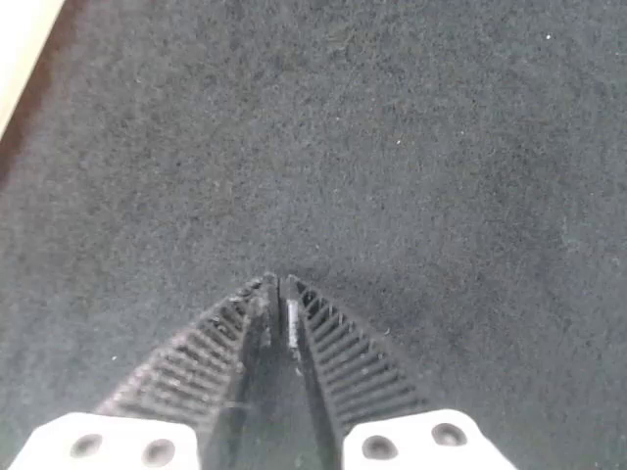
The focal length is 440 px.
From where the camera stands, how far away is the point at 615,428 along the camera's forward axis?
0.154 metres

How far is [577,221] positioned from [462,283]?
0.156 ft

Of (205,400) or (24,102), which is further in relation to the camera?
(24,102)

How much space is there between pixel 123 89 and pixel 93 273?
53 mm

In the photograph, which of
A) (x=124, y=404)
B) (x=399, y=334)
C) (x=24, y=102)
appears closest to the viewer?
(x=124, y=404)

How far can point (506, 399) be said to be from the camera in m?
0.150

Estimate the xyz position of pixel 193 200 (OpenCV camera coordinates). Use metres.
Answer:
(-0.034, -0.009, 0.132)

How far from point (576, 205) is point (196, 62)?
0.135 meters

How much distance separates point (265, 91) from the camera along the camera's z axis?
0.136 meters

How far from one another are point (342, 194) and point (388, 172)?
0.056 feet

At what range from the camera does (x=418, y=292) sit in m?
0.146

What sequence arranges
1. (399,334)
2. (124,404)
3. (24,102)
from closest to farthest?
(124,404), (24,102), (399,334)

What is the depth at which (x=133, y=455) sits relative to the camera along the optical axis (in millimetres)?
75

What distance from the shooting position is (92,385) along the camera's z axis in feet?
0.414

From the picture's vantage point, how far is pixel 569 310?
154mm

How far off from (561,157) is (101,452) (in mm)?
160

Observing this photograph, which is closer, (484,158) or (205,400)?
(205,400)

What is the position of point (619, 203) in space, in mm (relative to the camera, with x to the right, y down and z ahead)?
(109, -9, 156)

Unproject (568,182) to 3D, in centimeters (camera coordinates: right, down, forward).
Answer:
(9.1, -1.6, 15.5)

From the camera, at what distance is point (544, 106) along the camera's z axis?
154 mm

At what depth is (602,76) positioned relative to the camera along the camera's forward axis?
0.510 feet

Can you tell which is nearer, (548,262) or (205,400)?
(205,400)
